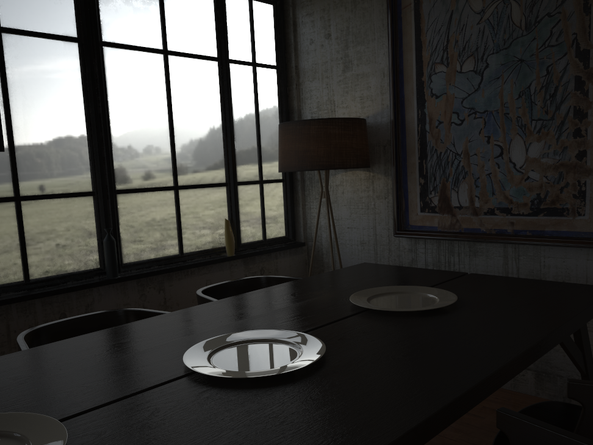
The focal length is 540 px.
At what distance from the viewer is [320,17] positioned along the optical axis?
15.9ft

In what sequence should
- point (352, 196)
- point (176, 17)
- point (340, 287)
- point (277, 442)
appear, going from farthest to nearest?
point (352, 196) > point (176, 17) > point (340, 287) > point (277, 442)

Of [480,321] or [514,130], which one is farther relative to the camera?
[514,130]

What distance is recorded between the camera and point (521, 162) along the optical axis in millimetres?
3686

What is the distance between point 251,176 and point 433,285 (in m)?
2.28

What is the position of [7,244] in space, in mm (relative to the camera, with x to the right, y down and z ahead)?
(-1824, 139, 3388)

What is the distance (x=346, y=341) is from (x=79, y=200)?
2.41 m

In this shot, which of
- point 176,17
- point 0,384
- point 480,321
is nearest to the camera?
point 0,384

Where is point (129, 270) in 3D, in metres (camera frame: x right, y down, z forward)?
(-1.23, 0.35, 3.96)

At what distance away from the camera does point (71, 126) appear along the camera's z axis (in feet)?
12.0

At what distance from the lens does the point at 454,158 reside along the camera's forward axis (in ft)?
13.2

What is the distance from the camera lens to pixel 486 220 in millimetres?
3893

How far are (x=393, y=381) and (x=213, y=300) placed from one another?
4.99 feet

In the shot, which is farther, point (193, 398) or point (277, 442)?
point (193, 398)

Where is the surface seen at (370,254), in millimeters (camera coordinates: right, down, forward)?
(646, 283, 4718)

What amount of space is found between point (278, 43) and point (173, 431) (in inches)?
166

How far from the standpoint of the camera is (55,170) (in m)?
3.60

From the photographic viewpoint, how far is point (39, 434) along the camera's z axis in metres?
1.42

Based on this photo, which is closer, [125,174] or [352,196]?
[125,174]

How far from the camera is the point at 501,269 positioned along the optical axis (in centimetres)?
391

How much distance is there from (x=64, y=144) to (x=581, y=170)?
3365 millimetres

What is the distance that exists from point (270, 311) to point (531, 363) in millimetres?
1196

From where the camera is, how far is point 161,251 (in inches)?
165
